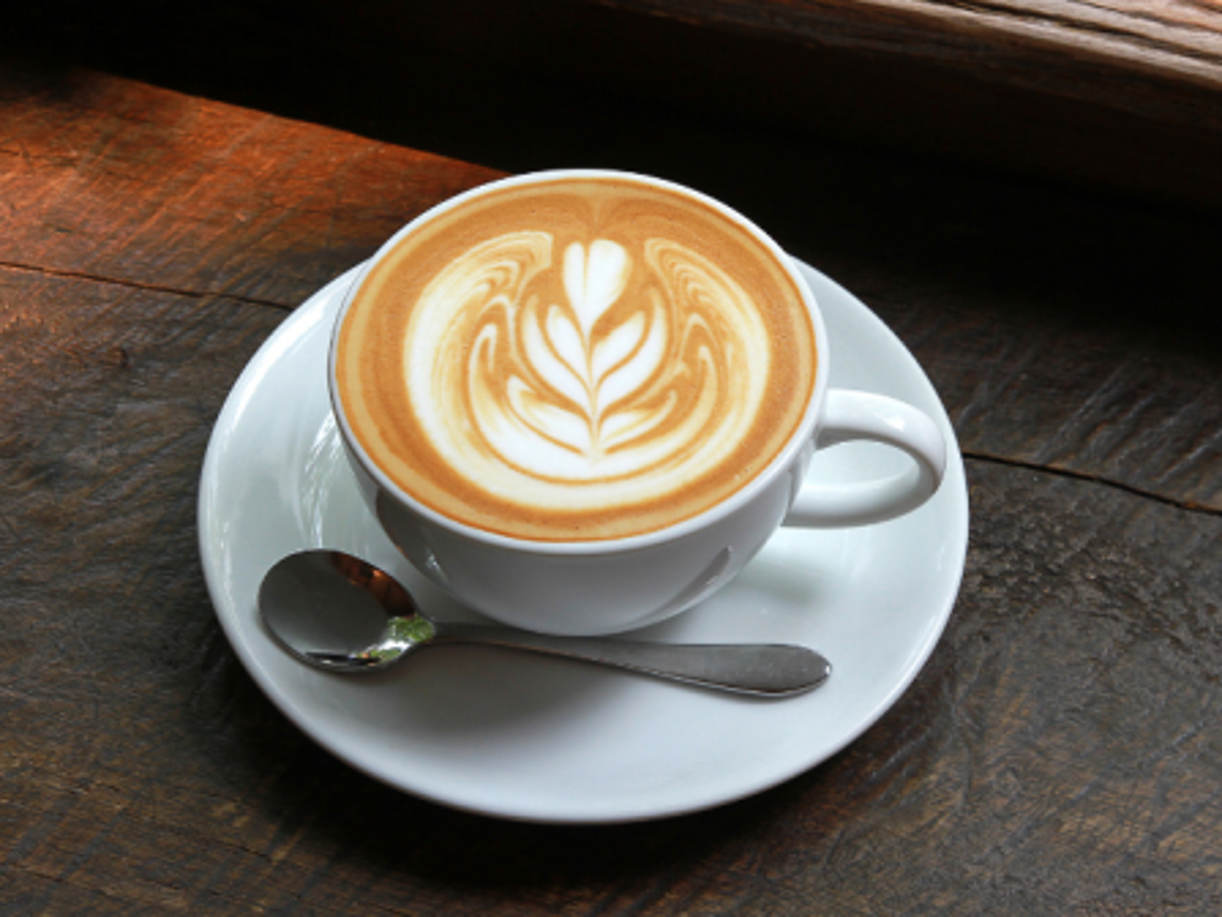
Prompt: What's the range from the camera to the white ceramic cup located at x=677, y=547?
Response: 30.1 cm.

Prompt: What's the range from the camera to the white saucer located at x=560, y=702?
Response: 32.9 cm.

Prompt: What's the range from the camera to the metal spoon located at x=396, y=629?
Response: 33.5 cm.

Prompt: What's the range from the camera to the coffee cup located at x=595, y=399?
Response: 32.0 cm.

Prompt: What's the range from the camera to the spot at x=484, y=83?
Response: 46.5 cm.

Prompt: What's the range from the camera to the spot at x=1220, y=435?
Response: 39.4 cm.

